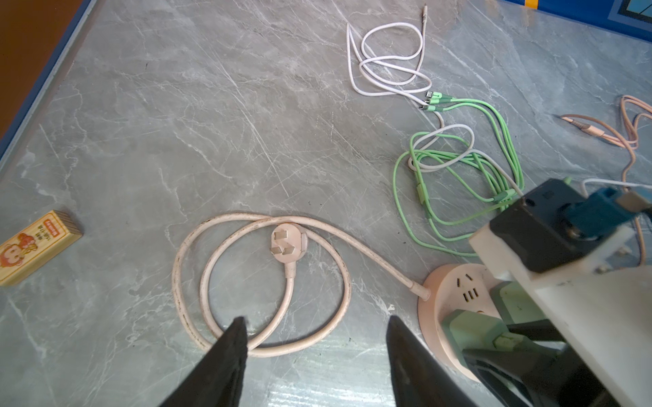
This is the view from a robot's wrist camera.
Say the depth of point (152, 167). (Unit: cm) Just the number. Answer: 24.5
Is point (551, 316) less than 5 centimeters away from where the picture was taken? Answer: Nope.
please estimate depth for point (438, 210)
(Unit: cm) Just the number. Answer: 28.0
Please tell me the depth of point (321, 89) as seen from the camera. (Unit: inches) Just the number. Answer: 12.0
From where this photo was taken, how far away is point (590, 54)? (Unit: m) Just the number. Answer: 0.409
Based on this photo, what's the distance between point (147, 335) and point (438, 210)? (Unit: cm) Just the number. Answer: 32.4
